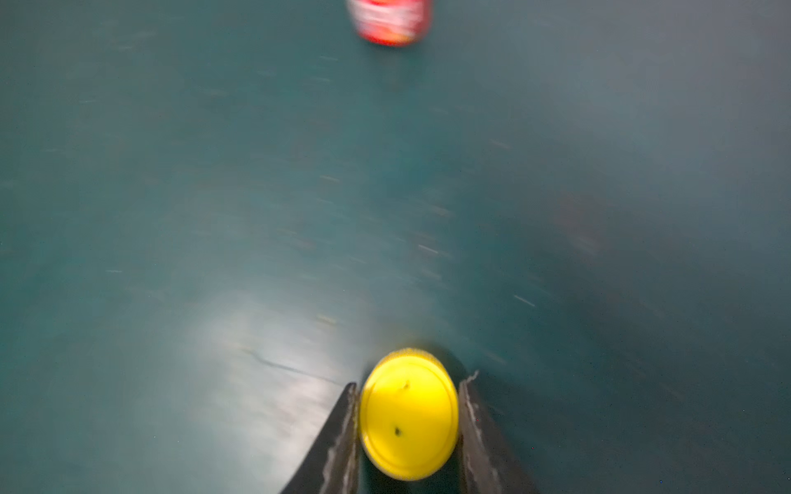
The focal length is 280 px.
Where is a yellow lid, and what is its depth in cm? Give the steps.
Position in the image: (408, 402)
Opposite edges: (359, 414), (457, 414)
Size in the image = 457 − 359 = 98 px
Actual size ≈ 3.0 cm
Depth = focal length × actual size / size in the image = 280 × 3.0 / 98 = 8.6 cm
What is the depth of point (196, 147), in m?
0.130
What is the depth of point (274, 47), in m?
0.142
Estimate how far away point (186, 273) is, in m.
0.116
